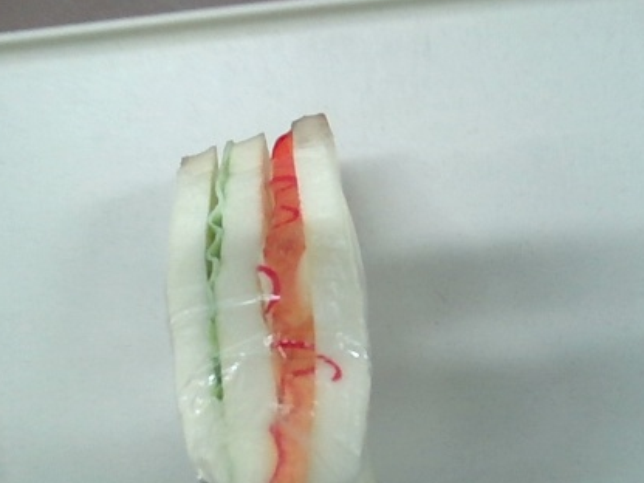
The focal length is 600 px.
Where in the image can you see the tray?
(627,84)

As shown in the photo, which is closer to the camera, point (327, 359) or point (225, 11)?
point (327, 359)

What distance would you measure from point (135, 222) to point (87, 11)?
0.292 feet

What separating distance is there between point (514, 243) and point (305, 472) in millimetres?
173

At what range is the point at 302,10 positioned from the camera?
0.252 metres

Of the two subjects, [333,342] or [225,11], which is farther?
[225,11]

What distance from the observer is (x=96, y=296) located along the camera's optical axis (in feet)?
0.882

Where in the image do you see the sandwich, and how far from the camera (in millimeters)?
[270,366], 134 millimeters

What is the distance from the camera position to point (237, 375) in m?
0.133

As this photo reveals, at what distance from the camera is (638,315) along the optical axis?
0.875 feet

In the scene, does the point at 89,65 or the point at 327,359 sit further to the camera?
the point at 89,65

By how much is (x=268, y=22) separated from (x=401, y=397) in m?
0.173

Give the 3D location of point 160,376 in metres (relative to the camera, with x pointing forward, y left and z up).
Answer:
(0.273, 0.075, -0.063)

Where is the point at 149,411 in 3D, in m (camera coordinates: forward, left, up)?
(0.275, 0.081, -0.079)

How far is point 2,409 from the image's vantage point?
0.276 meters

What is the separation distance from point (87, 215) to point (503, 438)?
215 millimetres

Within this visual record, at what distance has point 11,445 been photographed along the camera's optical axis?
0.914 ft

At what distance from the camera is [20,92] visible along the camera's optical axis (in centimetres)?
25.7

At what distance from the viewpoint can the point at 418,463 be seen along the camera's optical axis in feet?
0.909
